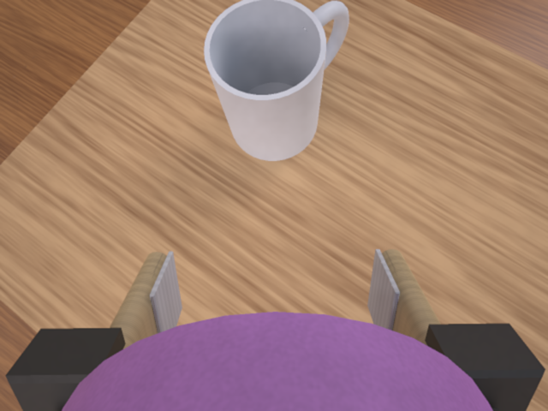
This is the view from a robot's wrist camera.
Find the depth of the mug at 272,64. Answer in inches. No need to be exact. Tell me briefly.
Maybe 10 in.

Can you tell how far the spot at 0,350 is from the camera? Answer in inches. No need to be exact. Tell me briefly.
Depth: 10 in.

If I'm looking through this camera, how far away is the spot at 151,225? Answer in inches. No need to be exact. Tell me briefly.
Somewhere near 10 in.

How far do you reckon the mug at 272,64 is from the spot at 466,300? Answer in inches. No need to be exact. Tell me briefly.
Somewhere around 8 in.

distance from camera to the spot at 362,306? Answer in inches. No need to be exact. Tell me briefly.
The camera is 9 in from the spot at 362,306.

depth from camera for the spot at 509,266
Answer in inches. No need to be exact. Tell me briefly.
Somewhere near 9 in.

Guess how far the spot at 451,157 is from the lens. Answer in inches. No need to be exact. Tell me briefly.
Estimated at 10 in.

